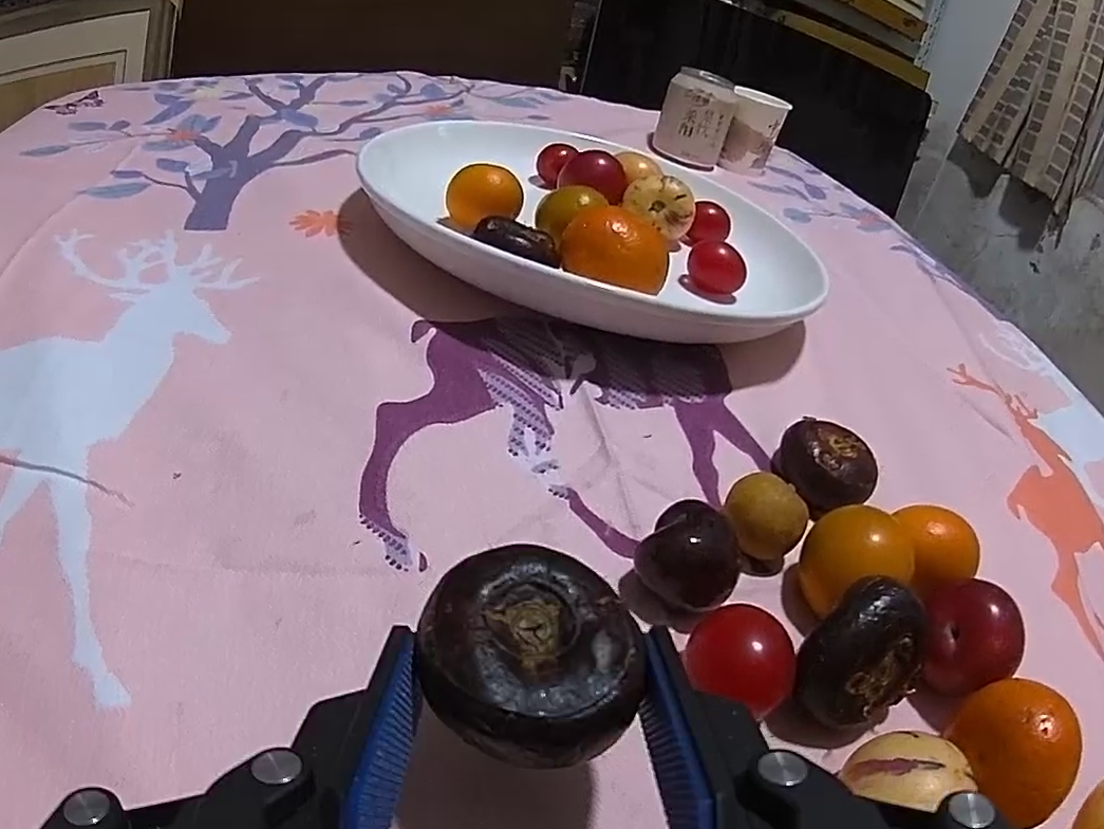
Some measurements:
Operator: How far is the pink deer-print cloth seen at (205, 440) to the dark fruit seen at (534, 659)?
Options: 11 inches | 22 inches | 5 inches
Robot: 5 inches
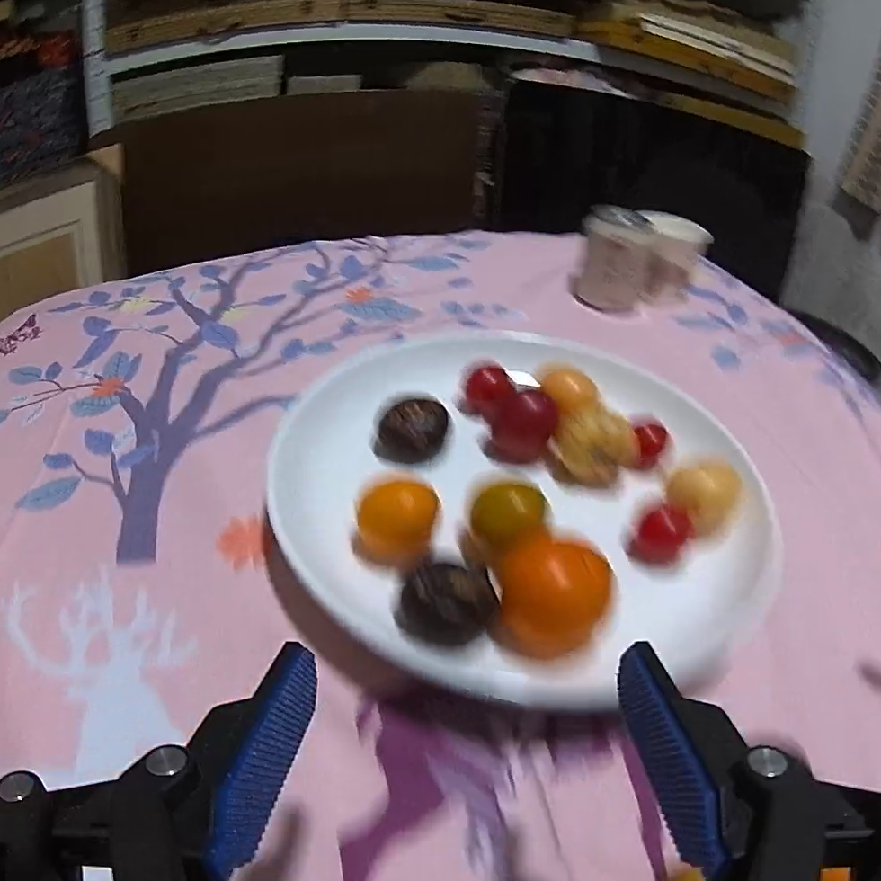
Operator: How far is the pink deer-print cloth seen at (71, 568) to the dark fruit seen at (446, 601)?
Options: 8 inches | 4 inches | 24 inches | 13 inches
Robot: 8 inches
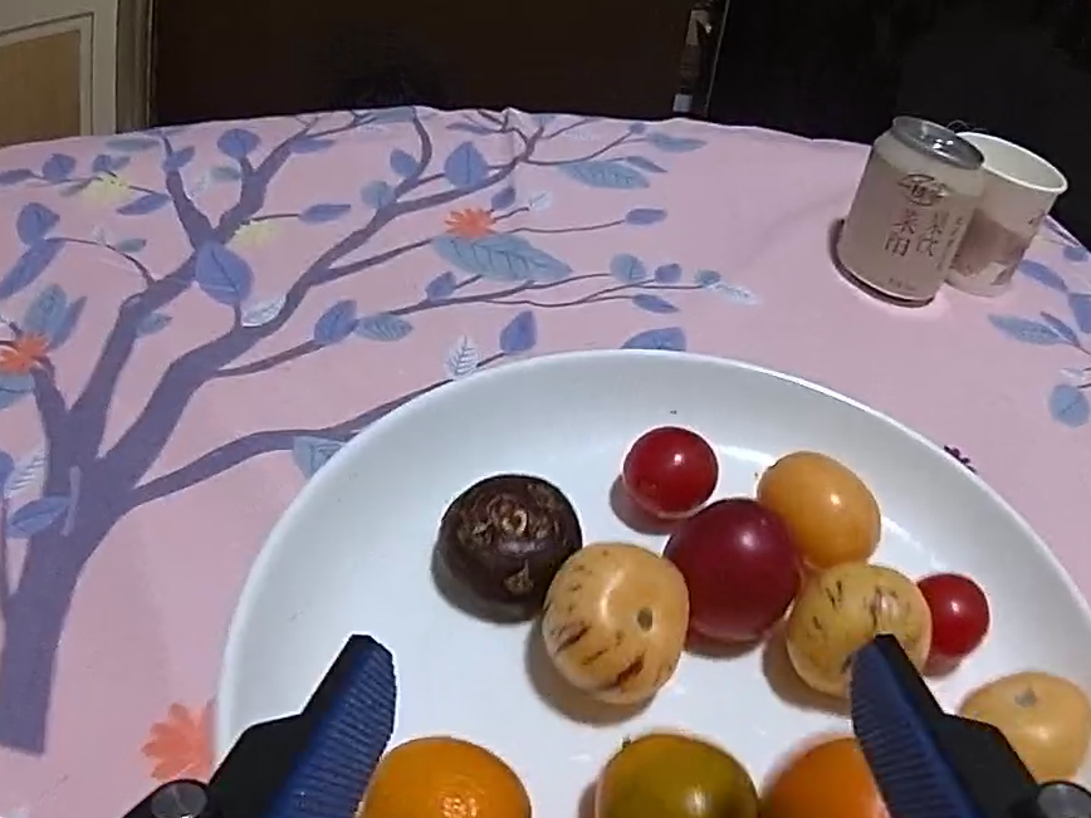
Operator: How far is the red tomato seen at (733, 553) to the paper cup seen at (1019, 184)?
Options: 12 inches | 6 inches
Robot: 12 inches
